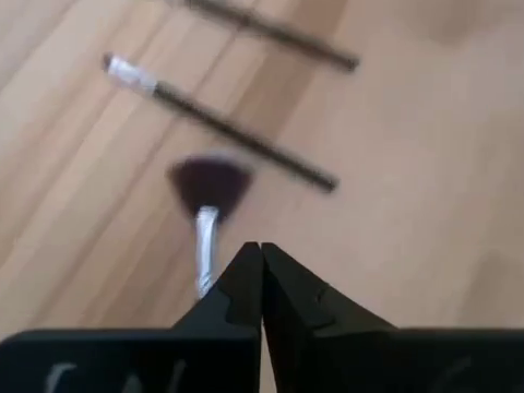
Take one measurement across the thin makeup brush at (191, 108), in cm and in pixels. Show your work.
True size ≈ 13.9 cm
Opposite edges: (103, 60), (335, 186)
Size in the image = √((335 − 103)² + (186 − 60)²) = 264 px
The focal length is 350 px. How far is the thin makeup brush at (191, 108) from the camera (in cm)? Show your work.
Depth = focal length × true size ÷ size in the image = 350 × 13.9 ÷ 264 = 18.4 cm
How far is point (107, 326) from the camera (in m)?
0.151
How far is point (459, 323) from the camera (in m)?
0.151
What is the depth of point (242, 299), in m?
0.069
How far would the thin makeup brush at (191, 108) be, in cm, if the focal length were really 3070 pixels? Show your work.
Depth = focal length × true size ÷ size in the image = 3070 × 13.9 ÷ 264 = 161.6 cm
